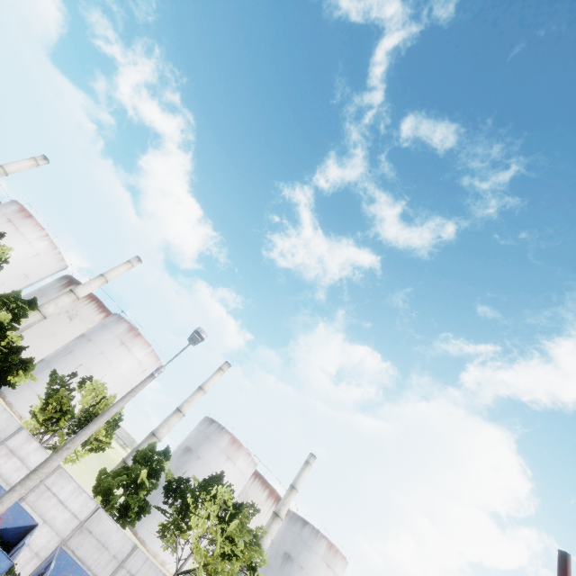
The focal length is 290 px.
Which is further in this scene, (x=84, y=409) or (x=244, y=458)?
(x=244, y=458)

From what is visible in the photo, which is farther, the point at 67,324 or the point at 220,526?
the point at 67,324

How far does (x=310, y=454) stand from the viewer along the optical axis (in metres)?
54.8

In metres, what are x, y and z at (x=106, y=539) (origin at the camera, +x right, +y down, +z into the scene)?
(-9.78, 13.57, 15.53)

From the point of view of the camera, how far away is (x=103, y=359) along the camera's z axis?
142 feet

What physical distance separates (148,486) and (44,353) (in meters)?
69.1

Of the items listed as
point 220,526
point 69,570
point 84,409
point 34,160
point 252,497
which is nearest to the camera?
point 69,570

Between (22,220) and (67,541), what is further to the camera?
(22,220)

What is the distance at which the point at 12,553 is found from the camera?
10.8 m

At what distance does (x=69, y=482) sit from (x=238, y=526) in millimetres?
11953

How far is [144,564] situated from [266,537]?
127 feet

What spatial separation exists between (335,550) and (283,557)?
8864 millimetres

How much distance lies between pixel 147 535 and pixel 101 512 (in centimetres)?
3249

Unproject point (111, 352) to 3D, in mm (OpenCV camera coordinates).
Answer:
(-27057, 9845, 44062)

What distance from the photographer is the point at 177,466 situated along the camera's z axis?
45.0 meters

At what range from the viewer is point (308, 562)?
157 ft

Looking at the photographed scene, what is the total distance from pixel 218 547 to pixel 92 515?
8326 mm

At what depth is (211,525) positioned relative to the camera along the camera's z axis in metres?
20.7

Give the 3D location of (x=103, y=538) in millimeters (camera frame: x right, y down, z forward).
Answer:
(-9939, 13469, 15477)

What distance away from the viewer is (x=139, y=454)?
21703 mm

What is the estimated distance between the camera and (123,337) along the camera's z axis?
45625mm

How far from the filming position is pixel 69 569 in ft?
42.0

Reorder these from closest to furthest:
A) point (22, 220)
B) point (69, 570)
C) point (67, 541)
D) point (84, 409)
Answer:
point (69, 570)
point (67, 541)
point (84, 409)
point (22, 220)
